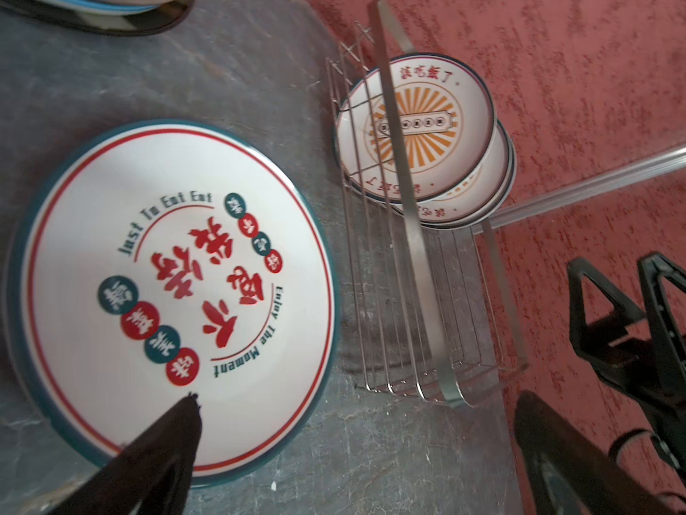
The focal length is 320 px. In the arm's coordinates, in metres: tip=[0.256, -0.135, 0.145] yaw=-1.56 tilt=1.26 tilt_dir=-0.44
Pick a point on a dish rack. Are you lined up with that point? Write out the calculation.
Dish rack: at (435, 354)
Going straight down, the gripper lands at: (137, 430)
Gap right in the image ≈ 0.141 m
Gap up in the image ≈ 0.044 m
Image right, in the arm's axes = (cos(yaw), sin(yaw)) = (cos(-1.56), sin(-1.56)) = (0.011, -1.000)
Image up, in the arm's axes = (-sin(yaw), cos(yaw)) = (1.000, 0.011)
Move = gap right · image right + gap up · image up = 0.141 · (0.011, -1.000) + 0.044 · (1.000, 0.011) = (0.046, -0.141) m
Goal = tip + move = (0.256, -0.135) + (0.046, -0.141) = (0.302, -0.276) m
Distance to move = √(0.046² + (-0.141)²) = 0.148 m
Lined up (within 0.02 m)? 0.148 ≥ 0.02, so no
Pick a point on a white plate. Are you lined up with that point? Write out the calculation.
White plate: at (171, 294)
Going straight down, the gripper lands at: (137, 430)
Gap right in the image ≈ -0.010 m (as if seen from straight overhead; perspective puts the point's pixel right of the landing spot)
Gap up in the image ≈ 0.061 m
Image right, in the arm's axes = (cos(yaw), sin(yaw)) = (cos(-1.56), sin(-1.56)) = (0.011, -1.000)
Image up, in the arm's axes = (-sin(yaw), cos(yaw)) = (1.000, 0.011)
Move = gap right · image right + gap up · image up = -0.010 · (0.011, -1.000) + 0.061 · (1.000, 0.011) = (0.061, 0.011) m
Goal = tip + move = (0.256, -0.135) + (0.061, 0.011) = (0.317, -0.124) m
Distance to move = √(0.061² + 0.011²) = 0.062 m
Lined up (within 0.02 m)? 0.062 ≥ 0.02, so no
